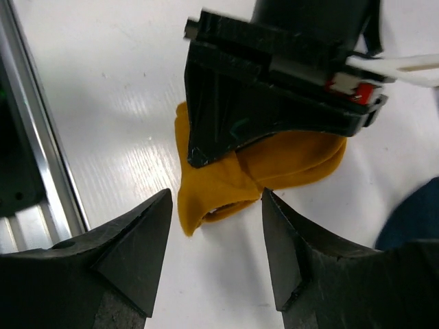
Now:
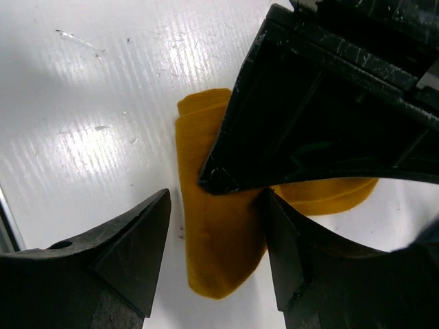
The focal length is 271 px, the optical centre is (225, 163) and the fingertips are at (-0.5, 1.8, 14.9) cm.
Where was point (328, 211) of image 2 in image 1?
[300, 183]
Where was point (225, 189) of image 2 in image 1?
[201, 162]
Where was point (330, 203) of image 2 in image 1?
[299, 175]
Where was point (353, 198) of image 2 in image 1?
[319, 171]
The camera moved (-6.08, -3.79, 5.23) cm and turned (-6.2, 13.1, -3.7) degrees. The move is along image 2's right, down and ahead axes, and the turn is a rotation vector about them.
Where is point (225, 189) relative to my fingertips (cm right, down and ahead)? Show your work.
Match in image 1: (201, 162)
Lens distortion: small
Without the rotation = (201, 162) rotated by (6.2, -13.1, 3.7) degrees = (137, 128)
Disparity in x = 137 - 225 = -88 px
Pixels from centre = 137 - 225 = -88 px
Depth = (focal length * move right - pixels from centre * move ahead) / disparity = (271 * (-6.08) - (-88) * 5.23) / (-88) = (-1647.68 - (-460.24)) / (-88) = -1187.44 / (-88) = 13.5 cm
Right of the camera = (x - centre x) * depth / focal length = (225 - 225) * 13.5 / 271 = 0.0 cm
Down from the camera = (y - centre y) * depth / focal length = (189 - 163) * 13.5 / 271 = 1.3 cm
From the fingertips = (right, down, depth) - fingertips = (0.0, 1.3, 13.5) - (-0.5, 1.8, 14.9) = (0.5, -0.5, -1.4) cm
If I closed now, would that point be between the fingertips? maybe
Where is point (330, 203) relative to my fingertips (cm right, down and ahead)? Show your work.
Match in image 1: (299, 175)
Lens distortion: small
Without the rotation = (299, 175) rotated by (6.2, -13.1, 3.7) degrees = (235, 148)
Disparity in x = 235 - 330 = -95 px
Pixels from centre = 235 - 225 = 10 px
Depth = (focal length * move right - pixels from centre * move ahead) / disparity = (271 * (-6.08) - 10 * 5.23) / (-95) = (-1647.68 - 52.3) / (-95) = -1699.98 / (-95) = 17.9 cm
Right of the camera = (x - centre x) * depth / focal length = (330 - 225) * 17.9 / 271 = 6.9 cm
Down from the camera = (y - centre y) * depth / focal length = (203 - 163) * 17.9 / 271 = 2.6 cm
From the fingertips = (right, down, depth) - fingertips = (6.9, 2.6, 17.9) - (-0.5, 1.8, 14.9) = (7.4, 0.8, 3.0) cm
If I closed now, would that point be between the fingertips? no
